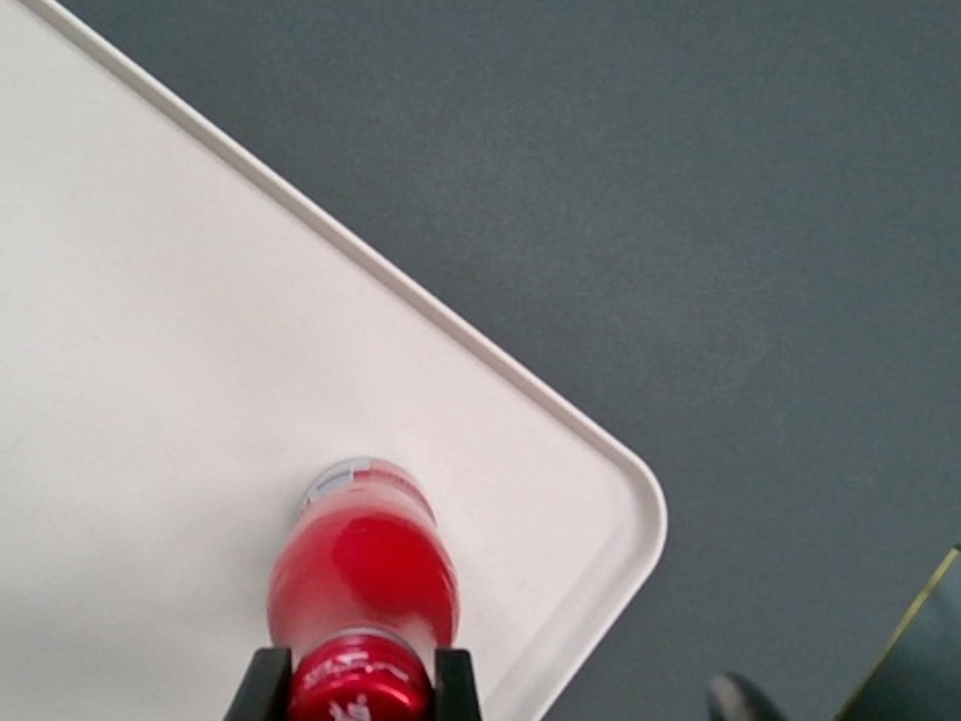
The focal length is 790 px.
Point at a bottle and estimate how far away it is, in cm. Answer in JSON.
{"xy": [362, 584], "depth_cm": 17.8}
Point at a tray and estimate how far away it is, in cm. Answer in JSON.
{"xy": [56, 348], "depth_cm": 29.1}
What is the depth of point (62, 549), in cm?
29.5
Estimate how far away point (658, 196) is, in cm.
31.9
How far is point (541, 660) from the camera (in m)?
0.321
